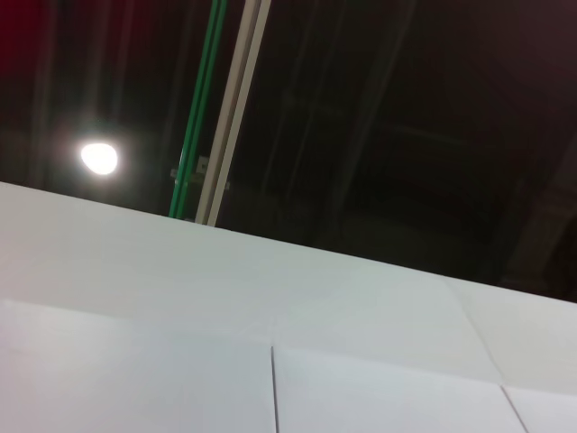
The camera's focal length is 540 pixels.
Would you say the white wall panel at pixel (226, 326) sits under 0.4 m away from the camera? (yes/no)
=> no
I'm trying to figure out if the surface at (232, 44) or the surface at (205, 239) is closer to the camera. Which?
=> surface at (205, 239)
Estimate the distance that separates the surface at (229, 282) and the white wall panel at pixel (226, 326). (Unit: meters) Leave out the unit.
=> 0.13
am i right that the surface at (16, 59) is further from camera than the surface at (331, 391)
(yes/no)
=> yes
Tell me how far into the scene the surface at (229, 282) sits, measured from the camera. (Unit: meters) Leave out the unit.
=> 0.98
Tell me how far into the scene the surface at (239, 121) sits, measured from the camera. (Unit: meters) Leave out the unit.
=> 2.29
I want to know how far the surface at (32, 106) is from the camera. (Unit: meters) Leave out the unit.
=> 2.22
